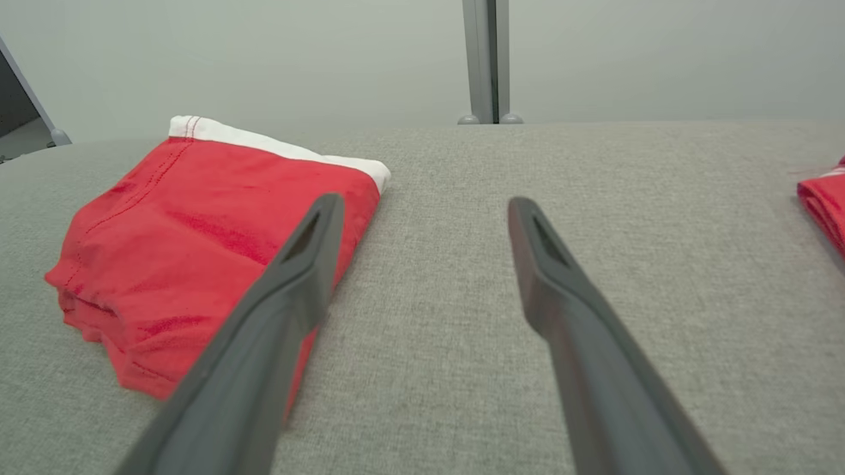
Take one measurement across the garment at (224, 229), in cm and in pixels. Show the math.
Real size: about 15.2 cm
Edges: (105, 347), (306, 150)
Size in pixels = sqrt((306 - 105)^2 + (347 - 150)^2) = 281 px
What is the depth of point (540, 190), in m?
0.281
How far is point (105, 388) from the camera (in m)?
0.192
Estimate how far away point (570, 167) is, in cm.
30.6
